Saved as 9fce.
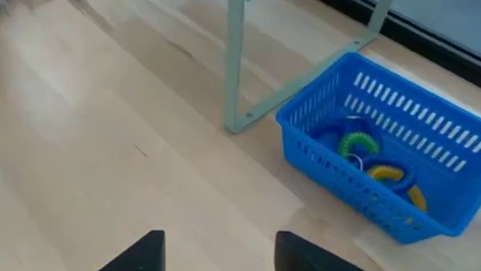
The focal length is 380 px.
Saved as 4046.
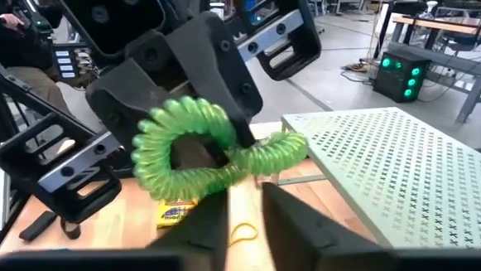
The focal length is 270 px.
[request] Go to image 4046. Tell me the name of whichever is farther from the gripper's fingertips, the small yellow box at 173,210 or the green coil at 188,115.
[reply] The small yellow box
